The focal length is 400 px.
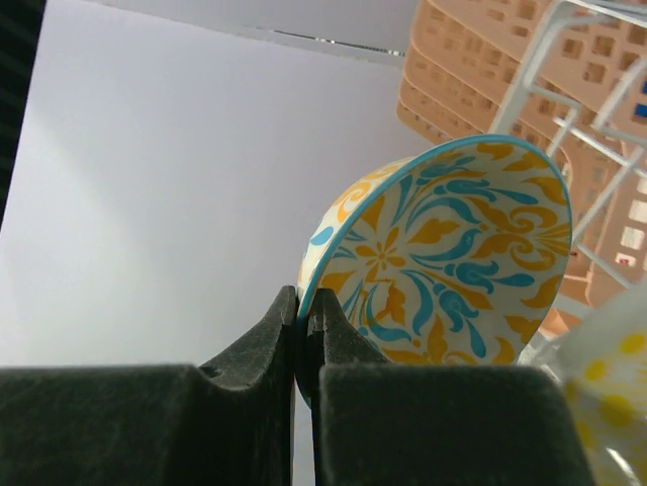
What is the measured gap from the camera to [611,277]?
0.295 meters

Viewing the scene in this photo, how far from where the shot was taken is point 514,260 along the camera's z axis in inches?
7.40

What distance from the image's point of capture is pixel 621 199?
295 millimetres

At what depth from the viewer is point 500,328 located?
0.631 ft

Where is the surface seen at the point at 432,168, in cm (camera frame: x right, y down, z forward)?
(4.3, -3.0, 15.9)

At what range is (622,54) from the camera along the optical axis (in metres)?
0.292

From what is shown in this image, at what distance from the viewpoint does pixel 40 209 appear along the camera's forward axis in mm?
714

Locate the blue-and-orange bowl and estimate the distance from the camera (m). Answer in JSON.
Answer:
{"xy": [445, 254], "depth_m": 0.191}

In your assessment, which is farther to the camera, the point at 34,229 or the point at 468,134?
the point at 34,229

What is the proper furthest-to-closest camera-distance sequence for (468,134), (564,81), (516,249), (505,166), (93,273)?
(93,273), (468,134), (564,81), (516,249), (505,166)

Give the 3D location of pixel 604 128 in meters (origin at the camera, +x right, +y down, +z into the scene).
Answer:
(0.207, -0.087, 0.292)

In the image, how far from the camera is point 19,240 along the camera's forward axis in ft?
2.366

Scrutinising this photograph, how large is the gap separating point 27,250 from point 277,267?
47.1cm

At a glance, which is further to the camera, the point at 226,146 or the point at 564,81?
the point at 226,146

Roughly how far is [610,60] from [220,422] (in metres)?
0.371

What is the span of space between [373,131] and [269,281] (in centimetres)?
29.5

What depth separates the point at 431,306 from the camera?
0.637ft

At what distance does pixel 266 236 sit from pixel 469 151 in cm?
53.1
